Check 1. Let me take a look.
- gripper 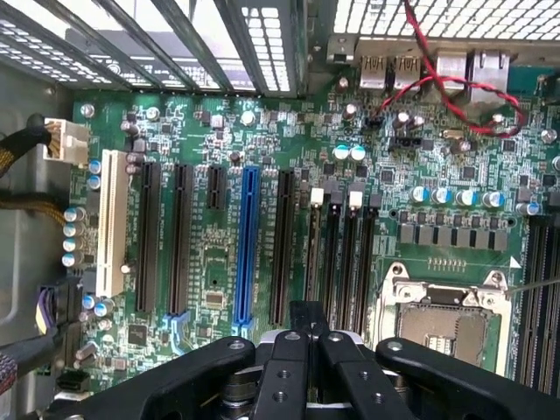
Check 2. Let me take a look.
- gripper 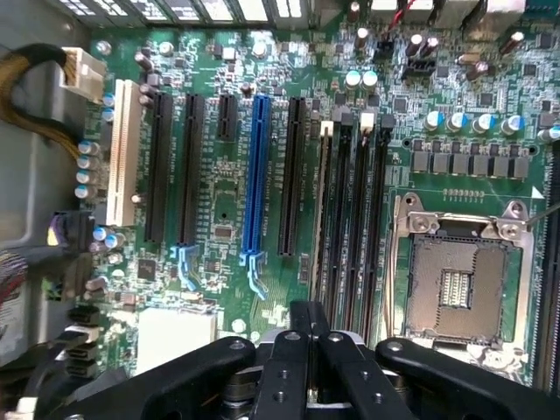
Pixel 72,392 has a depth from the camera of 20.7 centimeters.
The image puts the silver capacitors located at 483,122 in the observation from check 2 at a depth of 18.1 centimeters.
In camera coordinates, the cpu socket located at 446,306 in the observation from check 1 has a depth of 19.8 centimeters.
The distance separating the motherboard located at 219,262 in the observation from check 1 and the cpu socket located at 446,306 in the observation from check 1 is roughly 13.6 centimeters.
